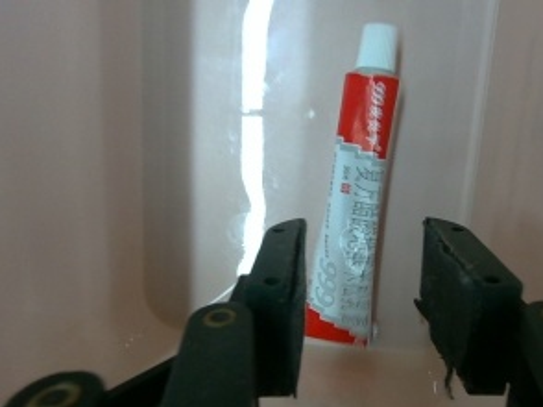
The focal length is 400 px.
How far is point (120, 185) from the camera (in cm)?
16.7
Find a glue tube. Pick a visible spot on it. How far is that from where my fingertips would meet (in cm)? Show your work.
Where the fingertips would meet: at (366, 249), depth ≈ 11.4 cm
Glue tube: at (357, 202), depth ≈ 16.4 cm
Forward = object depth − fingertip depth = 16.4 − 11.4 = 5.0 cm
Right of the fingertips ≈ 0.1 cm
Down from the fingertips ≈ -1.6 cm
Distance = √(forward² + right² + down²) = √(5.0² + 0.1² + (-1.6)²) = 5.3 cm
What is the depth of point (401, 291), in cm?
18.1
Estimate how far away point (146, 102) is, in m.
0.172
